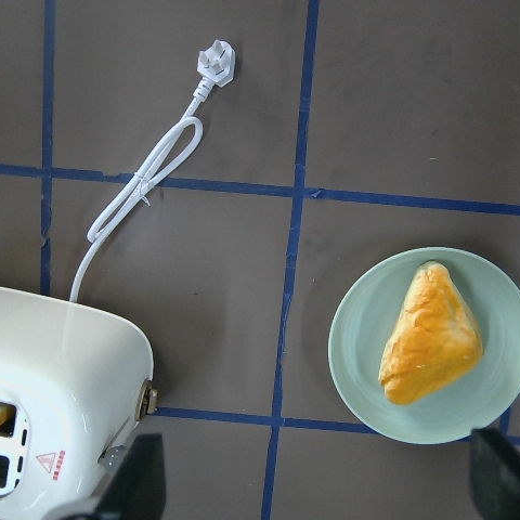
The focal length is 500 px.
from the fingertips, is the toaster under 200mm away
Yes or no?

No.

